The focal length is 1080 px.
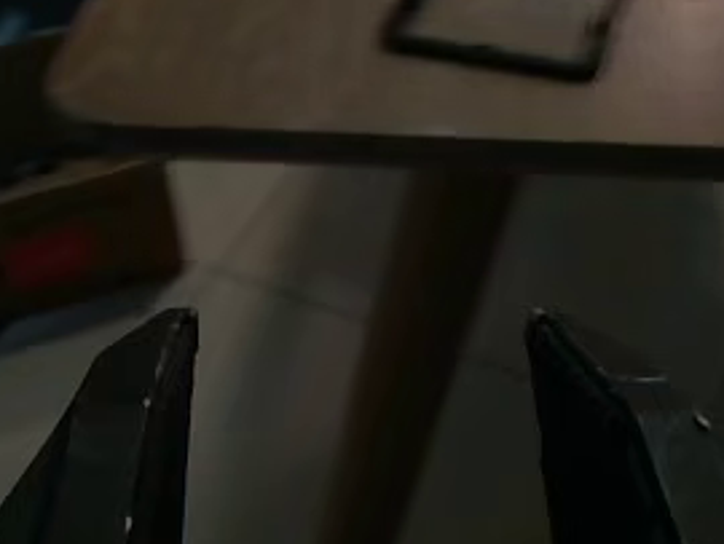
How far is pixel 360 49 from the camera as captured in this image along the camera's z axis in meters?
0.312

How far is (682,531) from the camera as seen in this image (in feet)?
0.255

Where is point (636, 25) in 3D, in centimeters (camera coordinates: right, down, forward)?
(7.8, -7.0, 31.3)

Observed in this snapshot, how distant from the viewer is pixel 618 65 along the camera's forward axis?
0.301 metres

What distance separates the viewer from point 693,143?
0.279 meters

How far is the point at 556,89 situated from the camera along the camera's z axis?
295 millimetres

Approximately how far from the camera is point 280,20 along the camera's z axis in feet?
1.062

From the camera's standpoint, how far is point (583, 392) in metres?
0.093

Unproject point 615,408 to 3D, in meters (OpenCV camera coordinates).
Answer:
(0.020, 0.011, 0.089)

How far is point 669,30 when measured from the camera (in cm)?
31.0

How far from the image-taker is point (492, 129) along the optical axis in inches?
11.13

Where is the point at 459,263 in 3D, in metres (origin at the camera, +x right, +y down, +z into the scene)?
(0.040, -0.003, 0.465)
